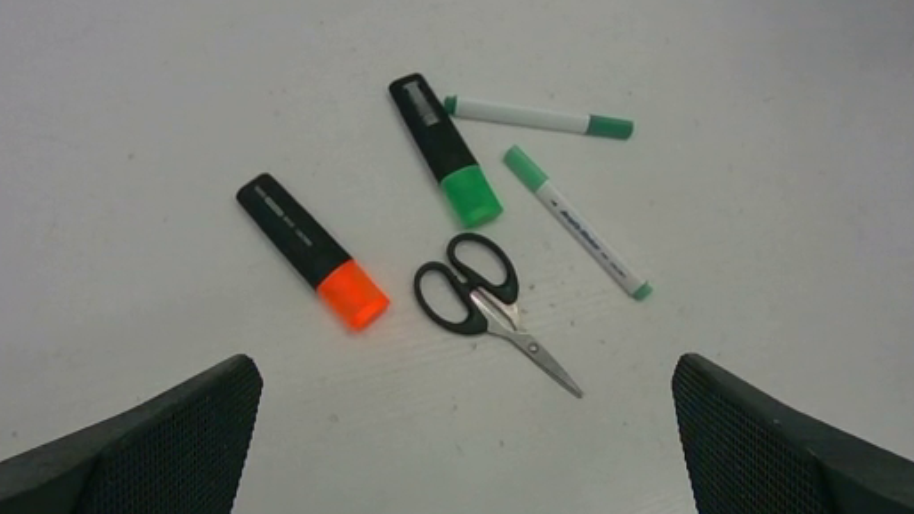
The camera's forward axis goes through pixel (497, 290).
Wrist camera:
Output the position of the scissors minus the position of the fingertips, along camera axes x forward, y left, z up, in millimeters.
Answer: (251, -5, 17)
